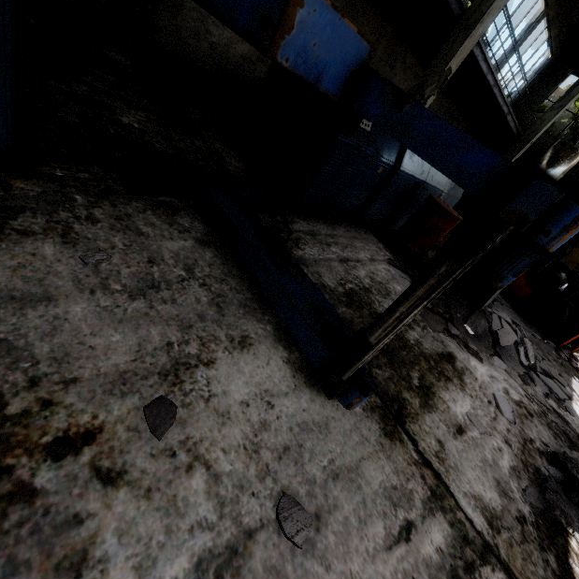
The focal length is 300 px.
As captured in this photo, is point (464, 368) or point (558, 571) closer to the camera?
point (558, 571)

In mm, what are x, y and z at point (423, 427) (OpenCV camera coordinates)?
(1069, 1101, 2372)

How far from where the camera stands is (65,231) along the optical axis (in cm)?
190

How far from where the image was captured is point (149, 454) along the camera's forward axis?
131 centimetres

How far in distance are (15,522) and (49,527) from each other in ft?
0.33

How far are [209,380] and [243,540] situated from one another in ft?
2.46

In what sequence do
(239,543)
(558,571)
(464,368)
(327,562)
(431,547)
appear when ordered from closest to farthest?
(239,543)
(327,562)
(431,547)
(558,571)
(464,368)

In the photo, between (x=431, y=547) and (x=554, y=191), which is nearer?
(x=554, y=191)

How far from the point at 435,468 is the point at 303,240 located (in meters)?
2.52

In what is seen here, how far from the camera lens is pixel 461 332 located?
4.17m

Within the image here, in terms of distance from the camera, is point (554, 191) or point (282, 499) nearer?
point (554, 191)

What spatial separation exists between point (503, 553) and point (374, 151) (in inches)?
165

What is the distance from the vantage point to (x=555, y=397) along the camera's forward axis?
14.2 feet

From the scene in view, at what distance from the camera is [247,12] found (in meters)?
1.36

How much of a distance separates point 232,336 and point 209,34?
788cm

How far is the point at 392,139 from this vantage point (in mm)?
4241

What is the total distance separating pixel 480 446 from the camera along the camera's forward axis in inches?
102

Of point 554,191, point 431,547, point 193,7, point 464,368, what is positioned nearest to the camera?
point 554,191

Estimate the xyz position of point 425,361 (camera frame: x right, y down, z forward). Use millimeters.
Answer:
(1414, 754, 3103)

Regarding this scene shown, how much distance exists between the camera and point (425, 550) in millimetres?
1655

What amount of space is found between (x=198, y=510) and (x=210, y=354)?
0.78m

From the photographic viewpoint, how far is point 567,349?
6.62 metres

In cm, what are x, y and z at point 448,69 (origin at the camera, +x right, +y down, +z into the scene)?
(396, -546, 750)
